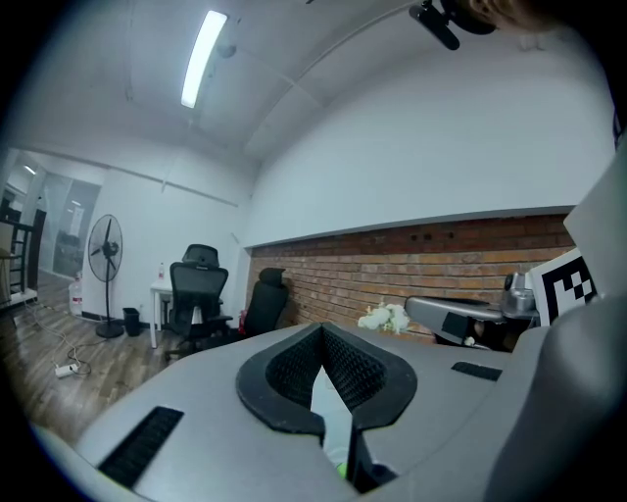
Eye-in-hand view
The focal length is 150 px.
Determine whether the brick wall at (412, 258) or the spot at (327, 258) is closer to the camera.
The brick wall at (412, 258) is the nearer one.
